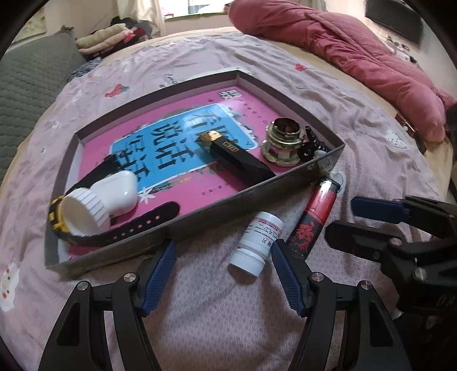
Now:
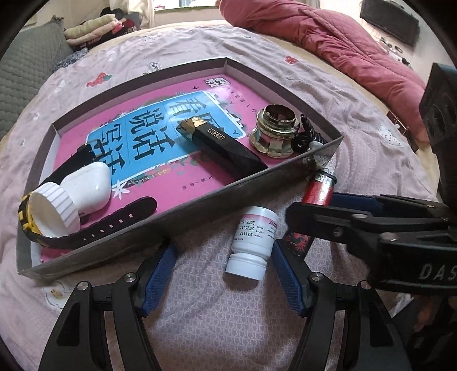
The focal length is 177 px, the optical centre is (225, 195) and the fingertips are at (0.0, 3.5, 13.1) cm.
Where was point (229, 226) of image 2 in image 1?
[241, 227]
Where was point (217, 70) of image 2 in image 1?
[230, 83]
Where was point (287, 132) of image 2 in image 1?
[293, 143]
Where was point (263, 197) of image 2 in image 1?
[272, 201]
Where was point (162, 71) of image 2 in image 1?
[179, 84]
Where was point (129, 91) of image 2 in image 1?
[149, 103]
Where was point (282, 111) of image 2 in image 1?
[289, 123]
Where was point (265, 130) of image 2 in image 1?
[274, 142]
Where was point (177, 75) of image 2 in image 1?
[193, 88]
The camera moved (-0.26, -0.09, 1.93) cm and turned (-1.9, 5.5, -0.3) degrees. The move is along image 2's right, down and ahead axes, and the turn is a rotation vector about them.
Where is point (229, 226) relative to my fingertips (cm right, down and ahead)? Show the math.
Match in image 1: (241, 227)
Lens distortion: small
With the camera's turn undone = (241, 227) rotated by (1.9, -5.5, 0.3) degrees = (224, 221)
Shift in x = 224 - 229 = -5 px, too small to triangulate
Depth ≈ 12.3 cm
Right of the camera = (x - centre x) * depth / focal length = (229 - 225) * 12.3 / 177 = 0.3 cm
Down from the camera = (y - centre y) * depth / focal length = (226 - 195) * 12.3 / 177 = 2.2 cm
From the fingertips = (right, down, depth) - fingertips = (0.3, 2.2, 12.3) - (0.0, 3.5, 13.1) = (0.3, -1.3, -0.8) cm
Between the fingers? maybe
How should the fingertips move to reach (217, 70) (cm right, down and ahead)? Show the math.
Match in image 1: (230, 83)
Lens distortion: too large to triangulate
Depth ≈ 23.4 cm
Right of the camera ≈ -1.3 cm
Down from the camera ≈ -20.3 cm
From the fingertips = (right, down, depth) - fingertips = (-1.3, -20.3, 23.4) - (0.0, 3.5, 13.1) = (-1.3, -23.8, 10.3) cm
Between the fingers? no
